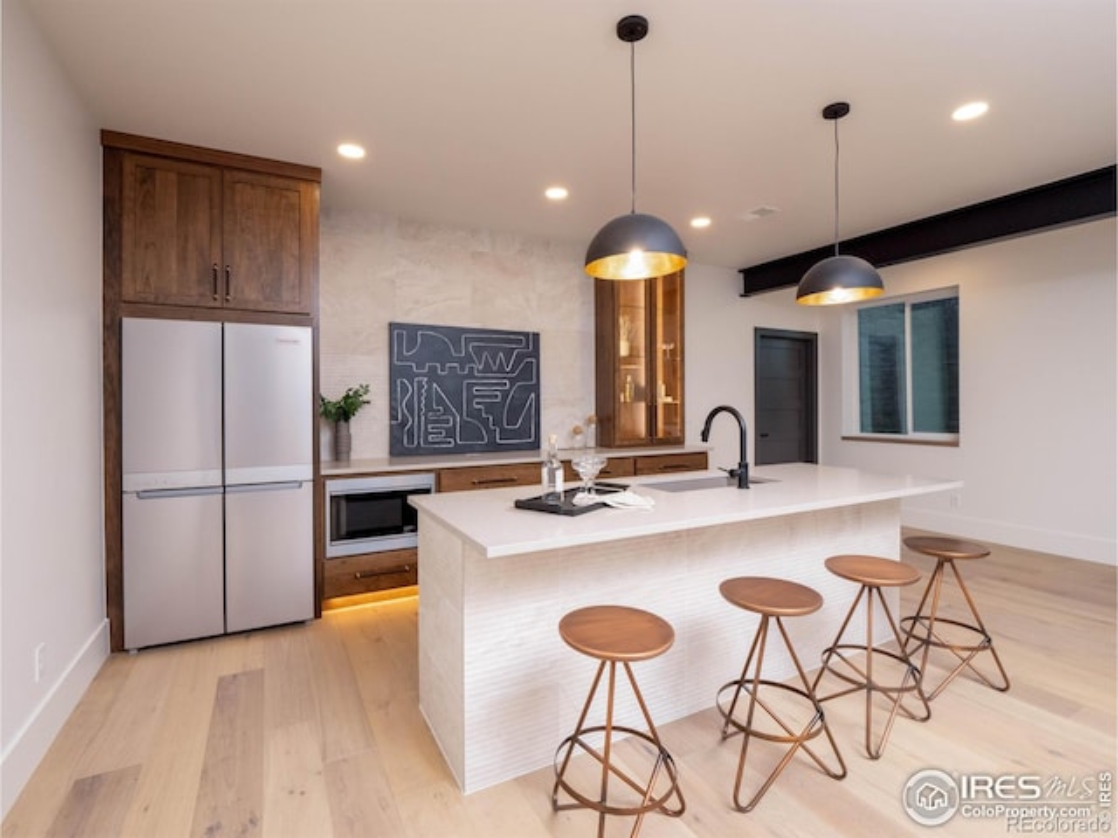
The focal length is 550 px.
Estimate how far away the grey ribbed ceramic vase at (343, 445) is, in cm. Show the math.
Edges: (342, 421), (342, 463)
Actual span ≈ 29.0 cm
Span in pixels = 463 − 421 = 42 px
Depth = focal length × actual span / span in pixels = 550 × 29.0 / 42 = 379.8 cm
